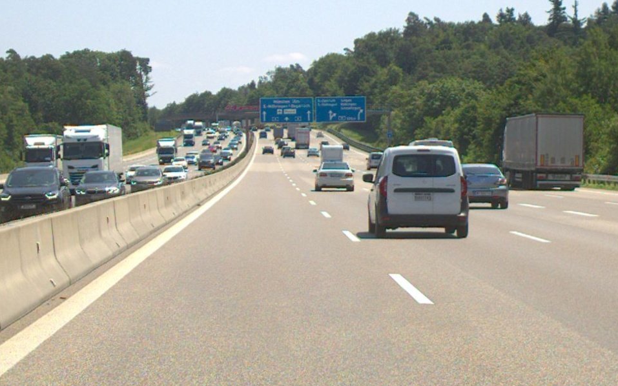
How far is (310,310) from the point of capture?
2145cm

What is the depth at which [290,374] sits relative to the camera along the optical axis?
15.4m

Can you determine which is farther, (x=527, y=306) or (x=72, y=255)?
(x=72, y=255)

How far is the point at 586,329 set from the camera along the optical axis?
64.7 feet

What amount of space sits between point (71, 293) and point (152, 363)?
7.61 m

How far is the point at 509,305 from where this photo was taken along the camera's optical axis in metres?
22.9

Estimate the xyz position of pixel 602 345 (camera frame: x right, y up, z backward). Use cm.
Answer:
(236, -122, -1782)

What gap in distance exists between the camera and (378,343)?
18052 mm

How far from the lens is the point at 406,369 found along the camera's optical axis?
15.7m

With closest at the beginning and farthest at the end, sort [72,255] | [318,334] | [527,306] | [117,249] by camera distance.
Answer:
[318,334] → [527,306] → [72,255] → [117,249]

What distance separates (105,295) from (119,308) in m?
2.07

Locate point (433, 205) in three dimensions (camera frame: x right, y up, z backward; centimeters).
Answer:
(233, -23, -4145)

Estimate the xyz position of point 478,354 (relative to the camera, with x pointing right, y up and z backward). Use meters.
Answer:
(1.31, -1.23, -17.08)

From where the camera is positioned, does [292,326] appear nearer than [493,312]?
Yes

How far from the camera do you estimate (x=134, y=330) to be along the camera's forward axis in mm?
18861

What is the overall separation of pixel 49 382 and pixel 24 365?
45.6 inches

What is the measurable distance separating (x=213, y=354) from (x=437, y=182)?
2483 centimetres

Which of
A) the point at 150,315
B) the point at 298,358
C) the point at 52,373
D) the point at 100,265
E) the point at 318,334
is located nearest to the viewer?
the point at 52,373

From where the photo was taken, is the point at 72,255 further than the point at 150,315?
Yes

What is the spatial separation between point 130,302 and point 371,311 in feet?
8.68

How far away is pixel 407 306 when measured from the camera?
22.3 m

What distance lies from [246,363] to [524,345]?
106 inches

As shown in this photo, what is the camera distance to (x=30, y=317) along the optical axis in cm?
1982
